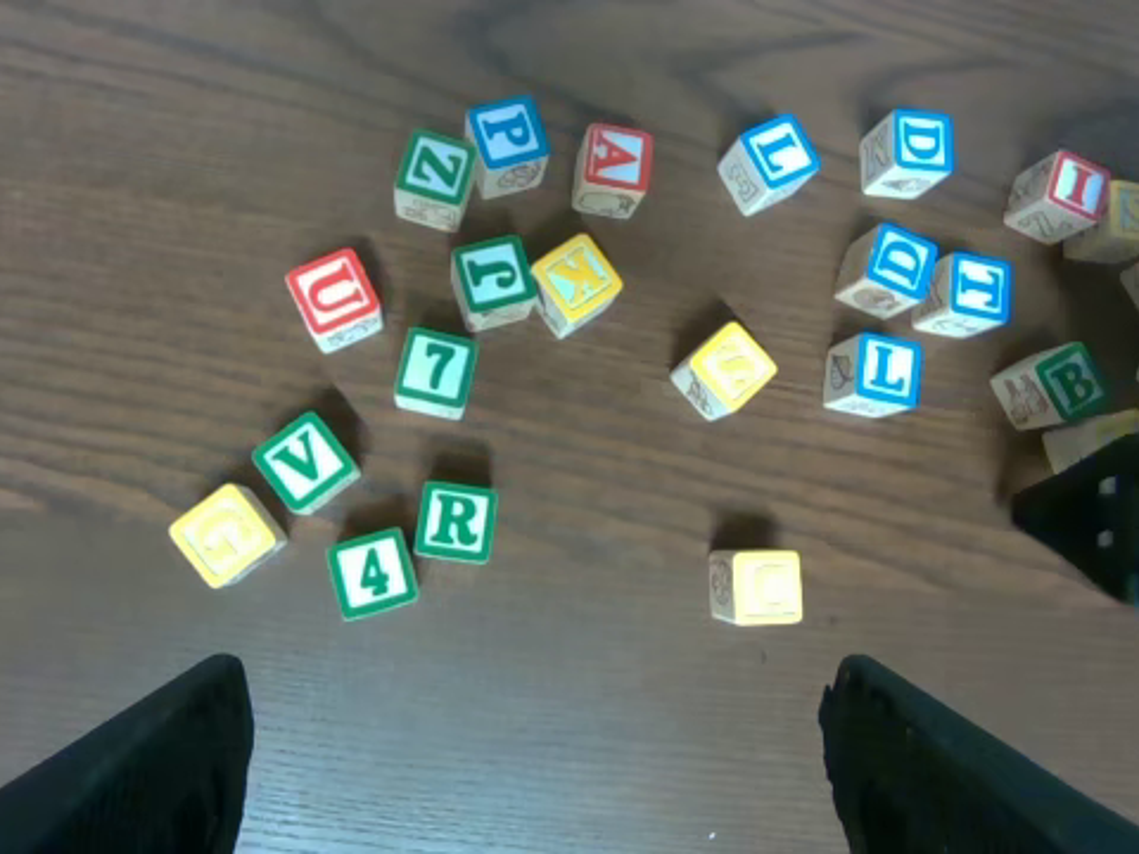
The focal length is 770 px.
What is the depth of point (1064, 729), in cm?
36.5
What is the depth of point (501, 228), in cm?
36.3
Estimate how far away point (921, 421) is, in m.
0.378
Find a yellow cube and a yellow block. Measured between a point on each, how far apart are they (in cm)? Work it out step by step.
Yellow cube: pixel (755, 577), depth ≈ 32.4 cm
Yellow block: pixel (729, 364), depth ≈ 33.6 cm
Gap across the image ≈ 9.1 cm
Depth gap = 33.6 - 32.4 = 1.2 cm
Total distance = √(gap across the image² + depth gap²) = √(9.1² + 1.2²) = 9.2 cm
